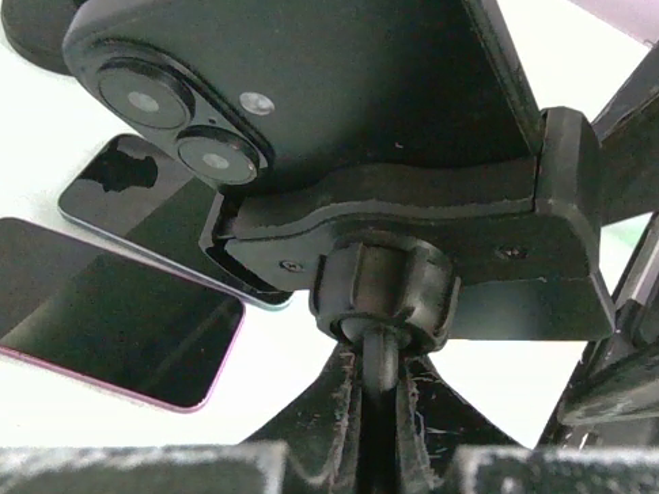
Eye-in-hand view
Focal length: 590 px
Prompt: distance camera the spot at (163, 64)
Reply in plain English.
Response: Estimated at 90 mm.

Prompt: Can you tell how far the spot at (36, 293) is from the camera? Reply in plain English.
Response: Its depth is about 320 mm.

Prompt: What distance separates the spot at (136, 358) from the camera? Reply in plain English.
Response: The depth is 309 mm.

Prompt: Estimate the camera's range to the spot at (377, 223). Reply in plain English.
Response: Approximately 101 mm.

